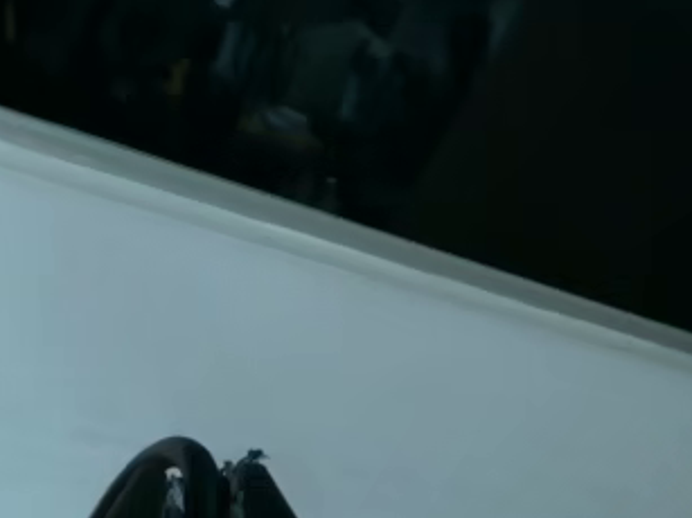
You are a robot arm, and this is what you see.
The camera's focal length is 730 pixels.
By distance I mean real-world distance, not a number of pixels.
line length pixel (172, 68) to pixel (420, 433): 425 mm
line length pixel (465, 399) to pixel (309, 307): 222 mm
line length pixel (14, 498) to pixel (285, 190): 365 mm
